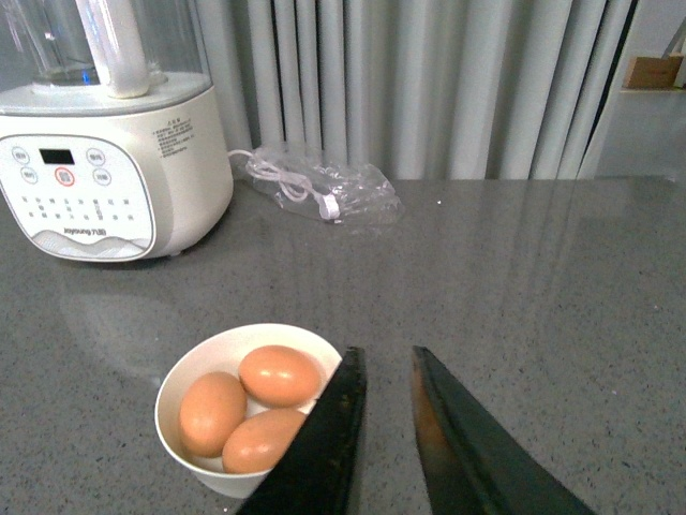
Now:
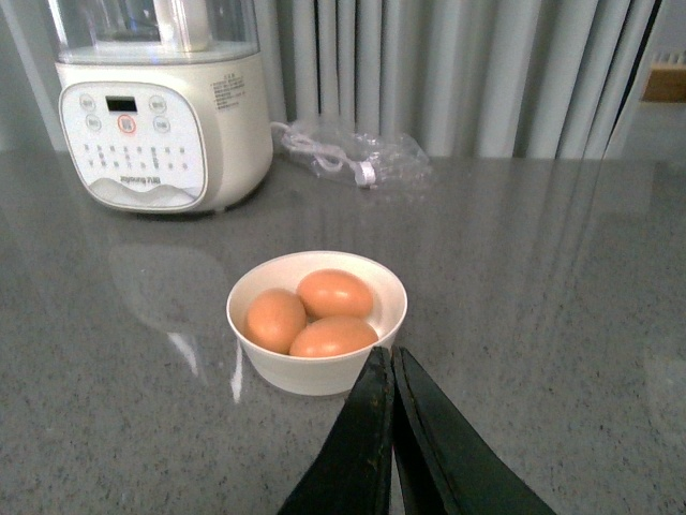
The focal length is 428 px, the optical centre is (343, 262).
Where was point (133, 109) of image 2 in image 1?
[70, 162]
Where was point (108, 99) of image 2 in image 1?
[43, 151]
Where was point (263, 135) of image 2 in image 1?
[219, 173]
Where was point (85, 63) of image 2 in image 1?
[15, 115]
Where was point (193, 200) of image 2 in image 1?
[142, 250]
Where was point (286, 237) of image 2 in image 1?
[242, 287]
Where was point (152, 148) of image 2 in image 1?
[94, 200]
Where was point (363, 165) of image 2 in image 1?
[327, 200]
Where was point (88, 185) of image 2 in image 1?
[31, 236]
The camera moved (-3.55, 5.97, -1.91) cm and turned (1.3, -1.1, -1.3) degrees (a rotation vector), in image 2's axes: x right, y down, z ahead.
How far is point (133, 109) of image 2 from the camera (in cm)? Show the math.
Match in image 1: (70, 162)
Lens distortion: small
Corrected for the turn = (70, 162) rotated by (-1.3, 1.1, 1.3) degrees = (85, 167)
Parallax in y = 167 - 109 = 58 px
Pixels from centre = 167 - 262 = -95 px
Depth = (focal length · move down - pixels from centre · move ahead) / parallax = (428 · 5.97 - (-95) · (-1.91)) / 58 = (2555.16 - 181.45) / 58 = 2373.71 / 58 = 40.9 cm
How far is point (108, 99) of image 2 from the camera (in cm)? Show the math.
Match in image 1: (43, 151)
Lens distortion: small
Corrected for the turn = (43, 151) rotated by (-1.3, 1.1, 1.3) degrees = (59, 156)
Parallax in y = 156 - 99 = 57 px
Pixels from centre = 156 - 262 = -106 px
Depth = (focal length · move down - pixels from centre · move ahead) / parallax = (428 · 5.97 - (-106) · (-1.91)) / 57 = (2555.16 - 202.46) / 57 = 2352.7 / 57 = 41.3 cm
